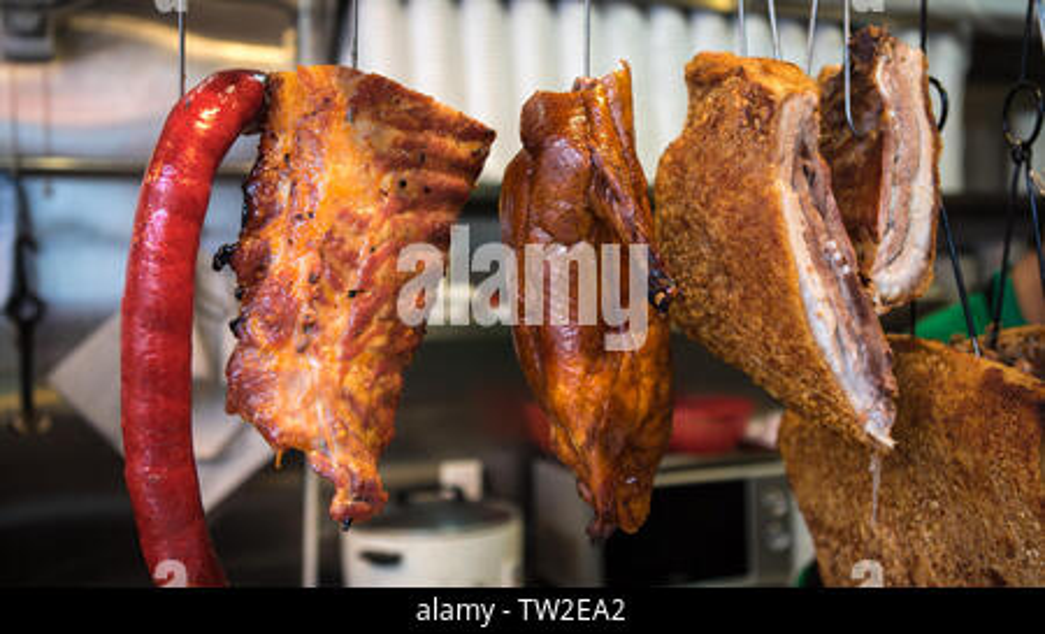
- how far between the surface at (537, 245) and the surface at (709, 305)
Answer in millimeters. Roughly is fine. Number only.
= 175
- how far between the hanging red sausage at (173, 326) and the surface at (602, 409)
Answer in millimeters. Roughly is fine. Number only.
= 332
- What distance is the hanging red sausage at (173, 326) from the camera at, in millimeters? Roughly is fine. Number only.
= 752
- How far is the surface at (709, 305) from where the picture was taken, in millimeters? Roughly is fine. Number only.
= 965
